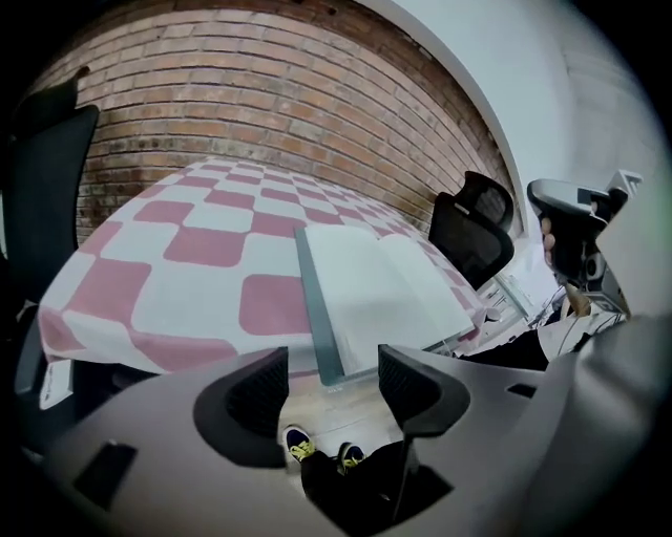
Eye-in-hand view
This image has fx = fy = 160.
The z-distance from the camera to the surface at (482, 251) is 48.2 cm.
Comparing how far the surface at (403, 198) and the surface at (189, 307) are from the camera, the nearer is the surface at (189, 307).
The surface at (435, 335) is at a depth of 16.2 cm.
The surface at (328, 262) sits 18.7 cm from the camera.
